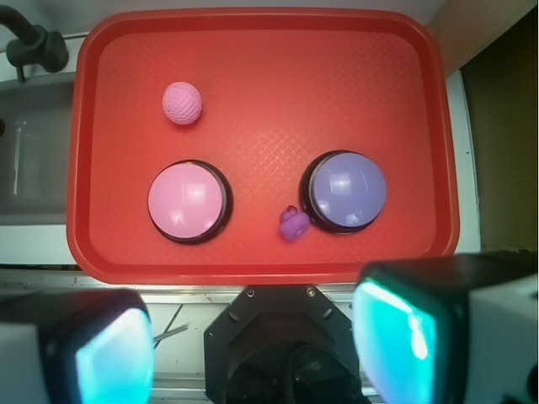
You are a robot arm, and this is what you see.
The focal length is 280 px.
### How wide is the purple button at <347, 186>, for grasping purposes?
Close to 75 millimeters.

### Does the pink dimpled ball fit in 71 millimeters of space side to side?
yes

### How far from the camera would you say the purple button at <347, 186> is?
Around 263 millimeters.

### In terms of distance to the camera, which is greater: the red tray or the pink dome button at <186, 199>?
The red tray is farther.

